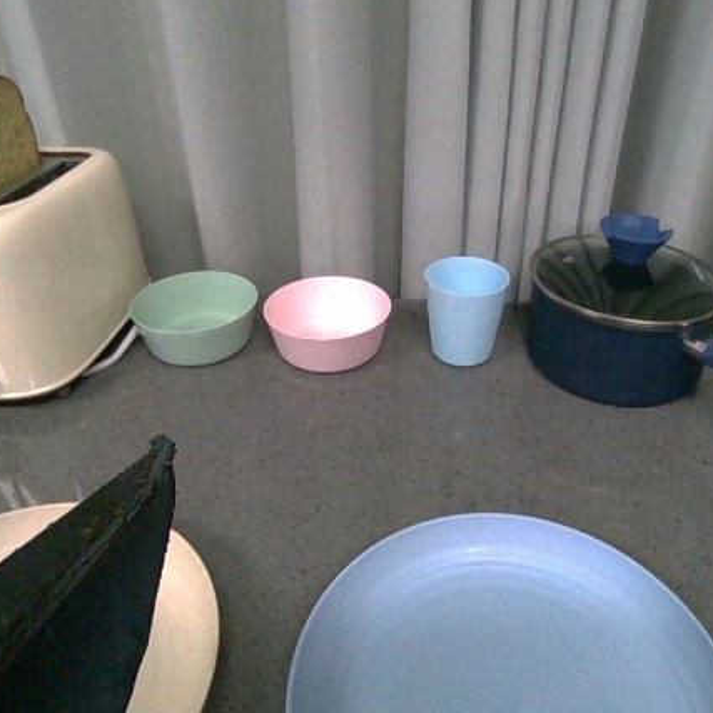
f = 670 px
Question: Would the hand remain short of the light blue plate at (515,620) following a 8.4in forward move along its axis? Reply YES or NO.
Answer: NO

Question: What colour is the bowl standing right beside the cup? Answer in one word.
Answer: Pink

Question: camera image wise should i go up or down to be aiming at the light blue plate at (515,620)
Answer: down

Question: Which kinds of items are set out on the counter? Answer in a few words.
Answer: Toaster, bowls, cup, pot, plates

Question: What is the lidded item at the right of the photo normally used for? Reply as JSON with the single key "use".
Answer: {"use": "cooking food"}

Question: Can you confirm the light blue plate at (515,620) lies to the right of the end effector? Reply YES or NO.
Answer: YES

